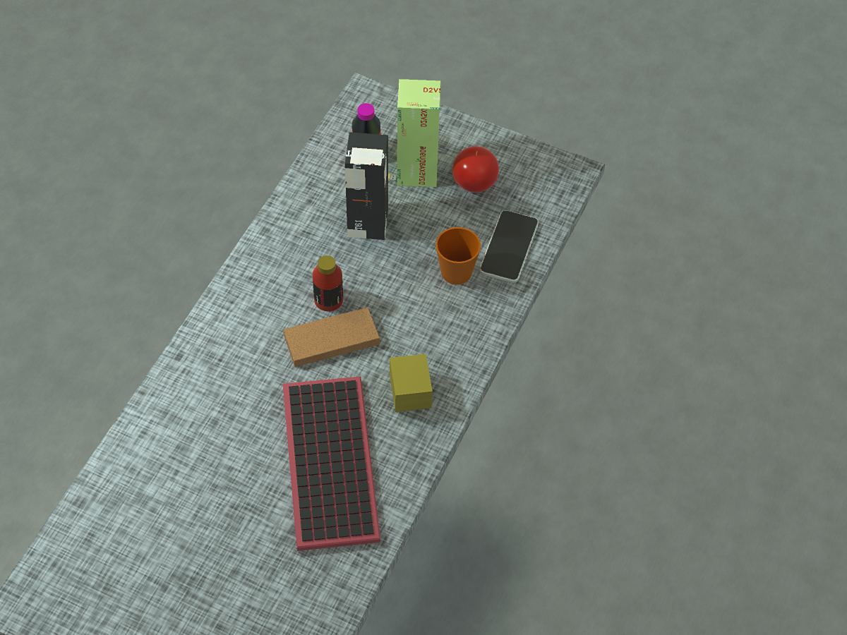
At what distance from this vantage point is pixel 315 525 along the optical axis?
2371 mm

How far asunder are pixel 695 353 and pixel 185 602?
162.2 cm

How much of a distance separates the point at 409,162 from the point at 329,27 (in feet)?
4.921

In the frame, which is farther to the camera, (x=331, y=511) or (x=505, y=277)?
(x=505, y=277)

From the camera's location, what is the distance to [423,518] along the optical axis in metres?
3.290

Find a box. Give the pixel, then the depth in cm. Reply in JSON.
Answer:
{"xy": [367, 185], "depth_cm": 258.8}

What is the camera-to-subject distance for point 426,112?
261.4cm

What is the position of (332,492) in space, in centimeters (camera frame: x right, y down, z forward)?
(-14.4, 27.7, 240.4)

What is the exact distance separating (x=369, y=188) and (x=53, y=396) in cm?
120.1

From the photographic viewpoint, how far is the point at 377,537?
7.759 feet

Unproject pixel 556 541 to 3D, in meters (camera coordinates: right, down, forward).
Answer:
(0.285, 0.481, 3.266)

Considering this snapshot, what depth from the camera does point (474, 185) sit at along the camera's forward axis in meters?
2.727

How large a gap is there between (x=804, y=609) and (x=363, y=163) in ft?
4.612

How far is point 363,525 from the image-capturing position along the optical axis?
2373 millimetres

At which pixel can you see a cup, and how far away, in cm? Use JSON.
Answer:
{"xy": [457, 254], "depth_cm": 267.4}

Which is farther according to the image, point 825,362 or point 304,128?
point 304,128

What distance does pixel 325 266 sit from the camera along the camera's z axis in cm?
254.2

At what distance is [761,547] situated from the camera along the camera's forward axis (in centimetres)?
326.8
